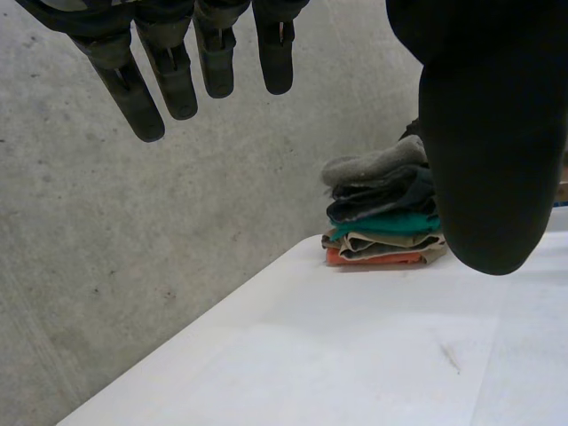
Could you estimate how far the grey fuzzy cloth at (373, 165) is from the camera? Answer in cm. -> That's 55.9 cm.
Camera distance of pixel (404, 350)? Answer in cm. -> It's roughly 40.2 cm from the lens.
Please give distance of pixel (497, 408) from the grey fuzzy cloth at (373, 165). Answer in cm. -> Approximately 36.3 cm.
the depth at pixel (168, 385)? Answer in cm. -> It's 51.3 cm away.
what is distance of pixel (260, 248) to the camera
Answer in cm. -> 87.5 cm from the camera.
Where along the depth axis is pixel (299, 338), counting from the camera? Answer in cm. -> That's 50.4 cm.
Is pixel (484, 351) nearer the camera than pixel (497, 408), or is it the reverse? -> Closer: pixel (497, 408)
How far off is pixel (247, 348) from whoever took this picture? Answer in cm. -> Close to 53.0 cm.
